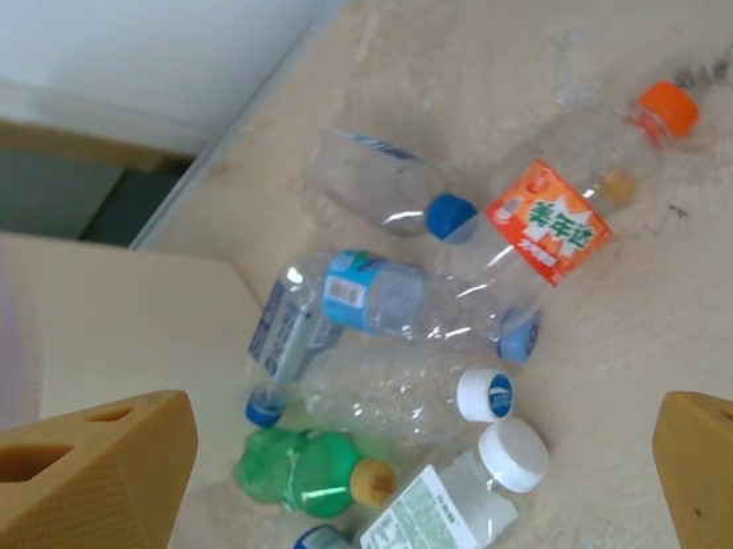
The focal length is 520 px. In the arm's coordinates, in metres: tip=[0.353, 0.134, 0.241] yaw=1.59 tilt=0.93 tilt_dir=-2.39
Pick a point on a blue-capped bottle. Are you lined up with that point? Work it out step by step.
Blue-capped bottle: at (394, 390)
Going straight down, the gripper lands at: (731, 355)
Offset right in the picture ≈ -0.181 m
Offset up in the picture ≈ -0.029 m
Picture right, in the arm's axes = (cos(yaw), sin(yaw)) = (cos(1.59), sin(1.59)) = (-0.019, 1.000)
Picture up, in the arm's axes = (-sin(yaw), cos(yaw)) = (-1.000, -0.019)
Move = offset right × picture right + offset up × picture up = -0.181 × (-0.019, 1.000) + (-0.029) × (-1.000, -0.019) = (0.032, -0.180) m
Goal = tip + move = (0.353, 0.134) + (0.032, -0.180) = (0.385, -0.046) m
Length of the move = √(0.032² + (-0.180)²) = 0.183 m
Lined up (within 0.02 m)? 0.183 ≥ 0.02, so no
